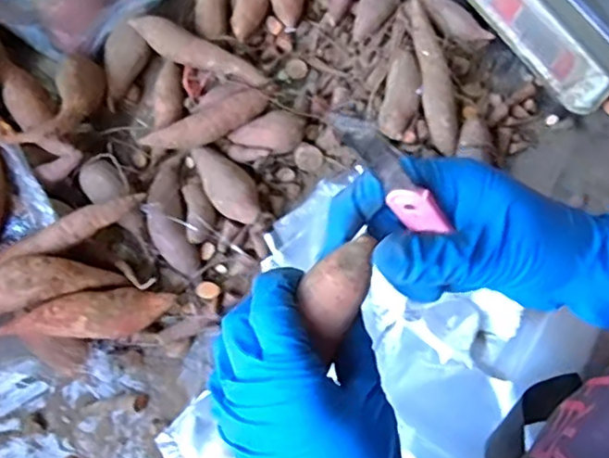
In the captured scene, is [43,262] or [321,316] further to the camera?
[43,262]

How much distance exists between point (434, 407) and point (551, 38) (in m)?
0.34

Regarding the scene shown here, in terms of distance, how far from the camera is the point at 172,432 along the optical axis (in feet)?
1.68

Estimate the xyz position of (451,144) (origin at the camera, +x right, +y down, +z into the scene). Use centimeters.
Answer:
(13.3, -7.6, 55.1)

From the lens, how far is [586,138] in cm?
57.5

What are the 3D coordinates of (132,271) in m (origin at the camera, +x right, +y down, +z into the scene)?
(-0.145, 0.036, 0.547)

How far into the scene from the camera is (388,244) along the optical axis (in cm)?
24.5

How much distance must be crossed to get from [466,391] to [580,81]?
0.951ft

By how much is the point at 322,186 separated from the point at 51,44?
29.6cm

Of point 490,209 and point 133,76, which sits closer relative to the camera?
point 490,209

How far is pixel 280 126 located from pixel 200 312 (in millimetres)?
176

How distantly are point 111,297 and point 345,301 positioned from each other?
0.29 m

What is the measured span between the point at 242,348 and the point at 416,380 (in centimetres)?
26.2

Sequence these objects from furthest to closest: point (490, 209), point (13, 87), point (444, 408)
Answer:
point (13, 87) → point (444, 408) → point (490, 209)

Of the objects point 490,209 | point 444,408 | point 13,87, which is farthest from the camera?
point 13,87

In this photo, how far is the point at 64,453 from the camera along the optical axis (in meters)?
0.52

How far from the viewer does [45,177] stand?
55.2 centimetres

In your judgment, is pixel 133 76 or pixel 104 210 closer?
pixel 104 210

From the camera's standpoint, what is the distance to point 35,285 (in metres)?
0.50

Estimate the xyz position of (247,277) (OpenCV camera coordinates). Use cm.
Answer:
(-4.8, 4.3, 55.0)

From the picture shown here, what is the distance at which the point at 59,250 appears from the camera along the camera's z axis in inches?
20.39

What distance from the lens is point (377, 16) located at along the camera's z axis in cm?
58.4

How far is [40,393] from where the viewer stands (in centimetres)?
54.3
